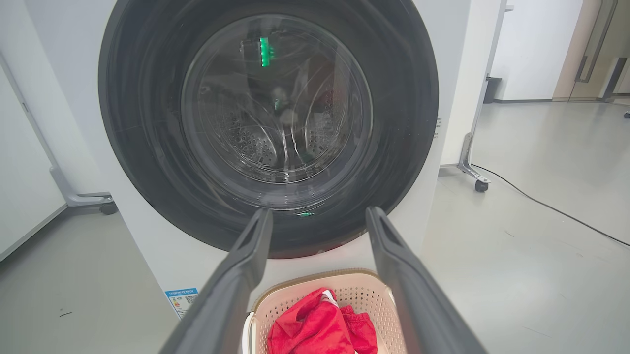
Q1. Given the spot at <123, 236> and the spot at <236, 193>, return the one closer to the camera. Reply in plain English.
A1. That's the spot at <236, 193>.

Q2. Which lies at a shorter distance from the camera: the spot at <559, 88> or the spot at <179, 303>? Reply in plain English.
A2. Looks like the spot at <179, 303>.

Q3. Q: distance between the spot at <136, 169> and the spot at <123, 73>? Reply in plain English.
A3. Around 129 millimetres.

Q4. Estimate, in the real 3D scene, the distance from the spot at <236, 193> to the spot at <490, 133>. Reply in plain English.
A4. Around 1981 millimetres.

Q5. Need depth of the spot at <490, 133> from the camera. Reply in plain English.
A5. Roughly 1756 millimetres.

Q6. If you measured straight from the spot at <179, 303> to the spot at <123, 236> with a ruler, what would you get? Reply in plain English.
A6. My estimate is 520 millimetres.

